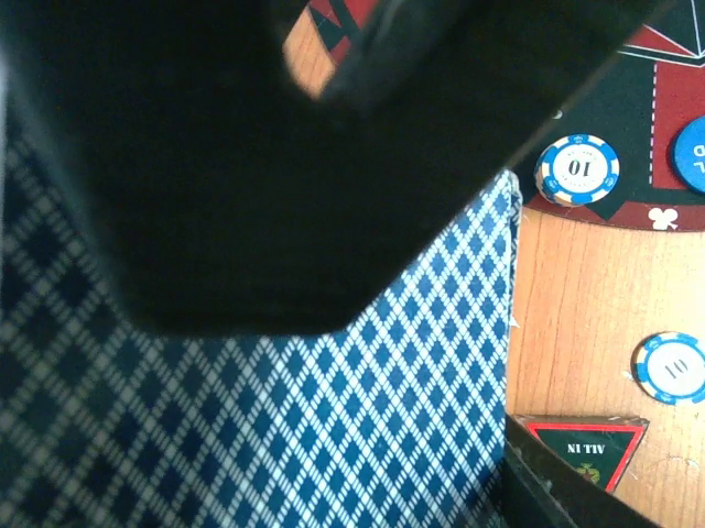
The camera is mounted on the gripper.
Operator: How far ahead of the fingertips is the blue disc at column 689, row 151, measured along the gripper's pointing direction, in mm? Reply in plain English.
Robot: The along-axis distance from the fingertips to the blue disc at column 689, row 151 works out to 179 millimeters.
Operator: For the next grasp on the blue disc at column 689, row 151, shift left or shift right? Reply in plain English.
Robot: The side of the gripper that the blue disc at column 689, row 151 is on is the right.
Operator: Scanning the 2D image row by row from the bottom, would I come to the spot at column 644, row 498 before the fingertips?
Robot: Yes.
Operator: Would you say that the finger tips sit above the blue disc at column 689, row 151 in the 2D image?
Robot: No.
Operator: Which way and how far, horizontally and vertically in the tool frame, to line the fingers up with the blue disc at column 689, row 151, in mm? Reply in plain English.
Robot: To line the gripper up with the blue disc at column 689, row 151 in its own frame, it should move 190 millimeters to the right and 29 millimeters up.
